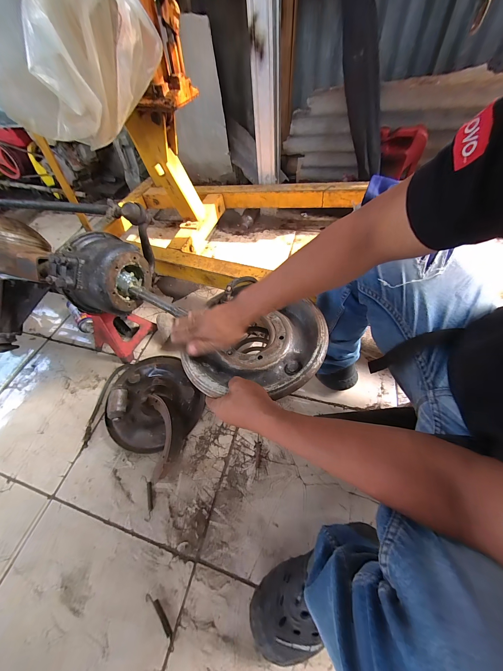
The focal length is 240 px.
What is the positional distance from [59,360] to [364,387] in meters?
1.008

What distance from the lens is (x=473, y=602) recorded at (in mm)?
150

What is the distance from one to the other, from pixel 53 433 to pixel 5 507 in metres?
0.177

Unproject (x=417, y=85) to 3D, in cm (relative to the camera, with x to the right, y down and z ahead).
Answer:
(58.7, -88.5, 84.3)

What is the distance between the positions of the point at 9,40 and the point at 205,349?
67.9 cm

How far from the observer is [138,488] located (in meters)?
0.587

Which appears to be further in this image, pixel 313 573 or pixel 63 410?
pixel 63 410

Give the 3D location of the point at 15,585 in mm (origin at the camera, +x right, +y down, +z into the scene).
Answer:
(-495, 525, 500)

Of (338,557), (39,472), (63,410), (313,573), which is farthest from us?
(63,410)

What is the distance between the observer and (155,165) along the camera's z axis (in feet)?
2.558

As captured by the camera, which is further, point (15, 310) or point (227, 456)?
point (15, 310)

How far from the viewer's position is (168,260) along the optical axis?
0.835 metres

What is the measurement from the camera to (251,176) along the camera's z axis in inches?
53.30

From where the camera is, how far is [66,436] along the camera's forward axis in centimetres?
67.7

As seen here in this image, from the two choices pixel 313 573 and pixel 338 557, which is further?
pixel 313 573

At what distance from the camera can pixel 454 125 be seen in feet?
2.979

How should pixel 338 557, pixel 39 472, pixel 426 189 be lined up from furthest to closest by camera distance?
pixel 39 472 > pixel 338 557 > pixel 426 189

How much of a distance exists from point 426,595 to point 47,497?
2.606 feet

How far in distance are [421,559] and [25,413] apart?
0.993 meters

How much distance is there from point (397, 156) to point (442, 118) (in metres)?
0.162

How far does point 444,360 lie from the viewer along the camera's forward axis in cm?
35.4

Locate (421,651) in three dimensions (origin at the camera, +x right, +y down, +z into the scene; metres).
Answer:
(0.101, 0.189, 0.142)

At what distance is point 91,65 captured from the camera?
48.9 centimetres
